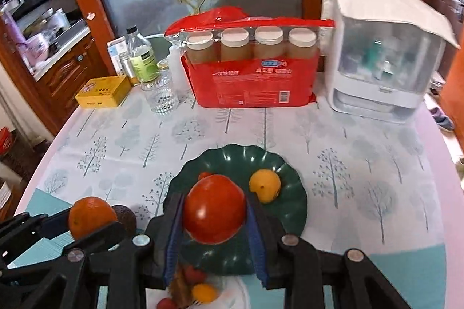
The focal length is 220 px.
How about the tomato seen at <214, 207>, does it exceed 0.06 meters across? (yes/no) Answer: No
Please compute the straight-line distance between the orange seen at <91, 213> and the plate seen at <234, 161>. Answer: Roughly 0.310 meters
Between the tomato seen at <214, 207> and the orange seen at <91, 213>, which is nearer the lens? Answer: The tomato
